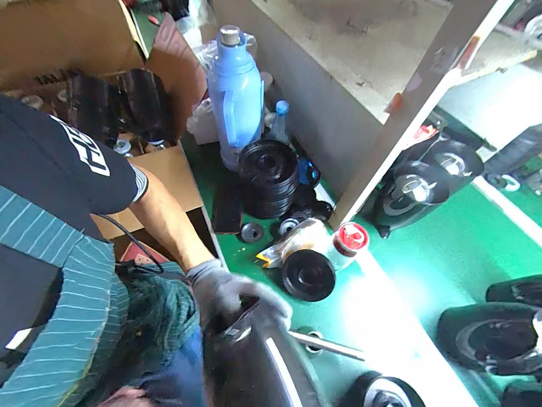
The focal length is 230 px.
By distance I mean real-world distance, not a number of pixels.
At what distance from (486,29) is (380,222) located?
48.7cm

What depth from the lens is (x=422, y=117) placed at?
1.130 ft

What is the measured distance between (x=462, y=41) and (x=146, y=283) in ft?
2.075

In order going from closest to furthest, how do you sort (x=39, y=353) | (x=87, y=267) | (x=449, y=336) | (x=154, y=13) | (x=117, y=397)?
1. (x=39, y=353)
2. (x=87, y=267)
3. (x=117, y=397)
4. (x=449, y=336)
5. (x=154, y=13)

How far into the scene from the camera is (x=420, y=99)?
0.318 meters

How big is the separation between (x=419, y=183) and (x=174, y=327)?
64.8 cm

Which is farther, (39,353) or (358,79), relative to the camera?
(358,79)

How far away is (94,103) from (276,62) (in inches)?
22.13

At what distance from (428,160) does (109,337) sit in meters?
0.838

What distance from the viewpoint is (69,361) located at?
25.8cm

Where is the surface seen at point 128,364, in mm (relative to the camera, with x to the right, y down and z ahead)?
(-239, 270, 382)

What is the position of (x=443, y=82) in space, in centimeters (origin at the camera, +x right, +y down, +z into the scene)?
(22.0, -15.5, 29.2)

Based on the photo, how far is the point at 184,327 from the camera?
1.512 feet

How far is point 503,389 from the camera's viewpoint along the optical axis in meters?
0.479

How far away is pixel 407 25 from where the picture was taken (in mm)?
677

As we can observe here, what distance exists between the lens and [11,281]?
0.642 ft

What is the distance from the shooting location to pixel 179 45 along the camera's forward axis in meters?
0.729

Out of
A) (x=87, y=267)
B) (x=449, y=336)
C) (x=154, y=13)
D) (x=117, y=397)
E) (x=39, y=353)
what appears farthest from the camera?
(x=154, y=13)

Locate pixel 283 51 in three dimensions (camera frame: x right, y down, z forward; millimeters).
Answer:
(34, -417, 628)

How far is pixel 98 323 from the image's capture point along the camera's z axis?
282 millimetres

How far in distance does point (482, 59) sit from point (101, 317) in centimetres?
88.3

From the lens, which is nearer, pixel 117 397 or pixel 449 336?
pixel 117 397
